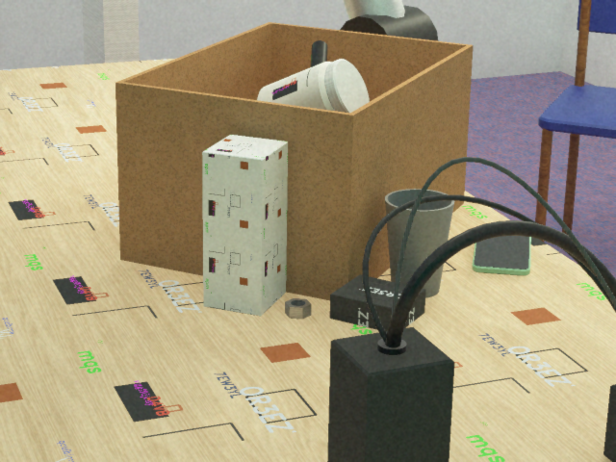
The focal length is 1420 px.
camera distance difference the box located at (244, 223) vs the surface at (366, 441) - 0.44 m
camera distance difference the cup located at (421, 235) vs the surface at (346, 355) - 0.48 m
camera distance difference the phone located at (502, 255) vs the surface at (4, 342) - 0.25 m
range to the nut located at (297, 308) - 1.55 m
distance the nut located at (297, 308) to the cup located at (421, 235) - 0.16 m
camera proximity the surface at (368, 85) vs the surface at (280, 243) - The surface at (280, 243)
which nearer the surface at (612, 163) or the surface at (368, 84) - The surface at (368, 84)
